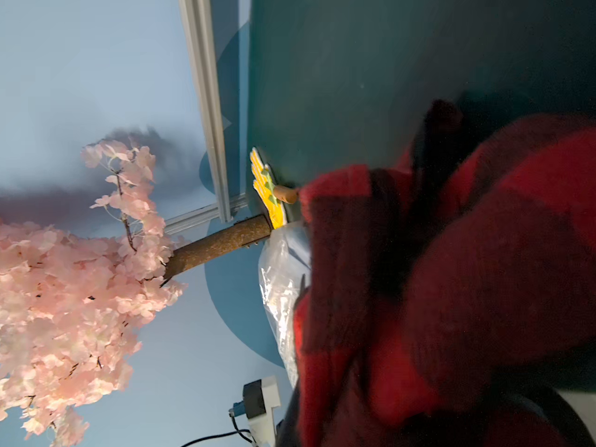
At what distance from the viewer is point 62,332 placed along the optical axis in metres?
0.54

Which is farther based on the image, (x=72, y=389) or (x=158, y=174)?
(x=158, y=174)

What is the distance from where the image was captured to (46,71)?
43.4 cm

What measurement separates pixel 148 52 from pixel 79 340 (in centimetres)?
44.6

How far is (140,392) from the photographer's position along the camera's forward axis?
92.0cm

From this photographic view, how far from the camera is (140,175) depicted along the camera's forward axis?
61.4cm

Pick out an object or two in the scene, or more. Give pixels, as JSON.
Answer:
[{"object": "red-and-black checked shirt", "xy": [550, 263]}]

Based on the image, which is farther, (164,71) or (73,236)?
(73,236)

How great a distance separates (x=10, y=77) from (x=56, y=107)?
0.07 m

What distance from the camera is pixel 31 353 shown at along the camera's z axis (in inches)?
19.19

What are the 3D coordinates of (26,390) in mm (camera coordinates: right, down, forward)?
(-390, 225, 482)

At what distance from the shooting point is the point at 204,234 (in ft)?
3.49

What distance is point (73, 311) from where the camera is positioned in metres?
0.57

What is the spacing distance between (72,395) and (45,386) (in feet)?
0.15

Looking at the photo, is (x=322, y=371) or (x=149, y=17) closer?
(x=322, y=371)

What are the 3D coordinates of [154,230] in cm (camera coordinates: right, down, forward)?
(-27.5, 1.3, 62.9)

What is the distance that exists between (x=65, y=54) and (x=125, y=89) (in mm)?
91

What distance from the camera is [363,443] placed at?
0.07 m
